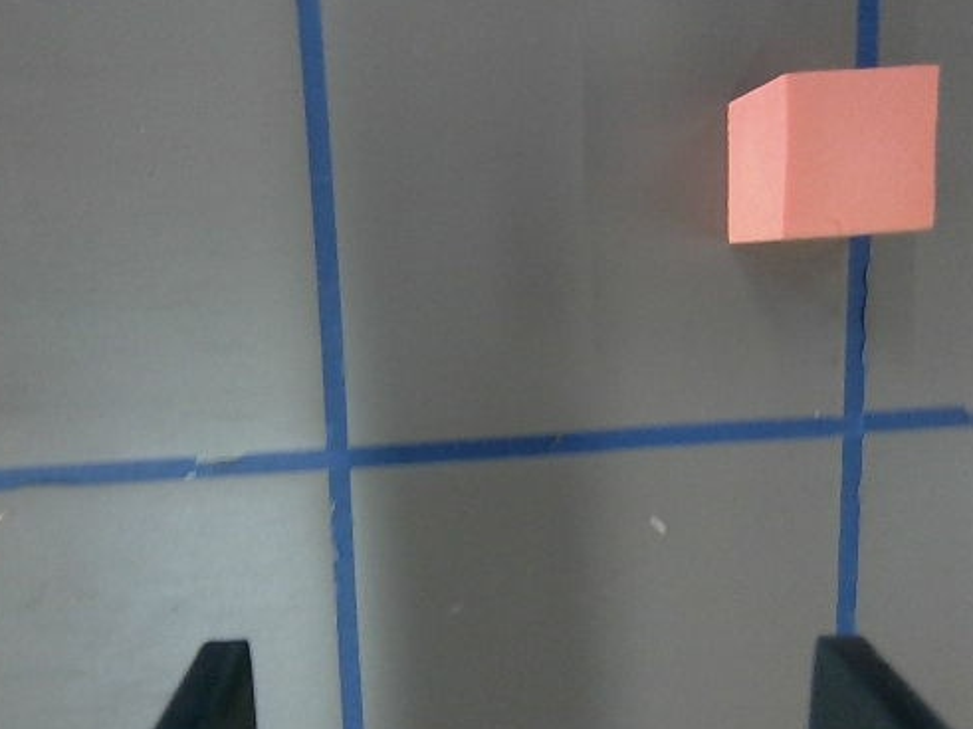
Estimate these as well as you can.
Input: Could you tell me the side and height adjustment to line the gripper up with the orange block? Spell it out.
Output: right: twelve centimetres / up: ten centimetres
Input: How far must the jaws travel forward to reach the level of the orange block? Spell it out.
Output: twenty-one centimetres
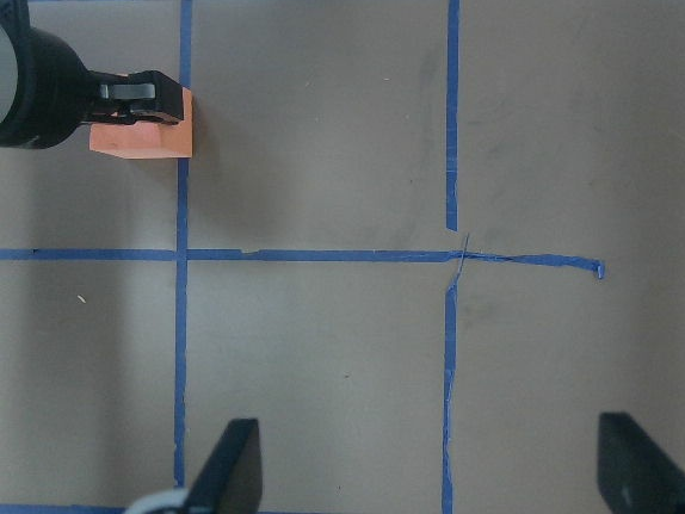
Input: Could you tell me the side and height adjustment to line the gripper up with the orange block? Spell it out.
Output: left: twenty-one centimetres / up: ten centimetres
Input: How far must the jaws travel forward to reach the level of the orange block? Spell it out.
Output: twenty-eight centimetres
